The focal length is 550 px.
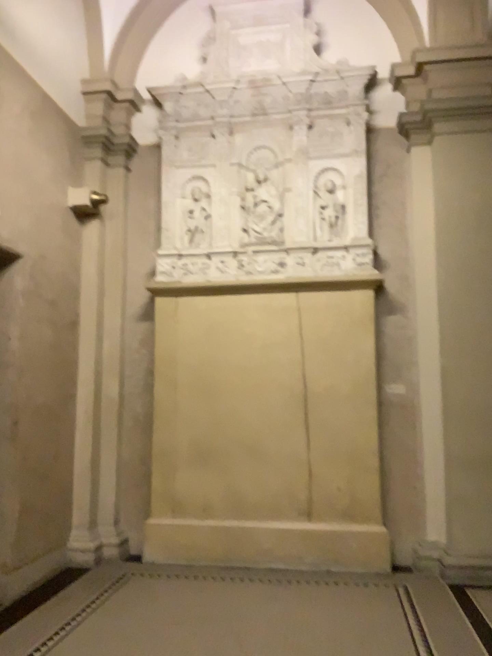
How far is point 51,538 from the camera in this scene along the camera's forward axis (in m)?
4.78

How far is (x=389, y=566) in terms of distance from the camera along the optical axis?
195 inches

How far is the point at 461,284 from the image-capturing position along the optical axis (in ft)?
15.9

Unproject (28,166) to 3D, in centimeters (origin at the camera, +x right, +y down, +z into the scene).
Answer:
(-182, -133, 460)

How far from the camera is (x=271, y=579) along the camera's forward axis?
4.63 meters

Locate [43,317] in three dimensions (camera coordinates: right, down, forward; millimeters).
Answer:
(-1767, -73, 4797)

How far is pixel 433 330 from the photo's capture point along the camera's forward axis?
497cm

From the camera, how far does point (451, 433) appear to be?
4.82 m

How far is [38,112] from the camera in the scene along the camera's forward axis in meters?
4.79

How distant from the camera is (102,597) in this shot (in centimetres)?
422

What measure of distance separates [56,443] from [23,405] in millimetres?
671

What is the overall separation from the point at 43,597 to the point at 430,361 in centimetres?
375

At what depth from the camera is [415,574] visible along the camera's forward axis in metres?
4.72

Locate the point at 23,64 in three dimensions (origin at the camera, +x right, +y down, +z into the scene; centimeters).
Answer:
(-183, -214, 451)
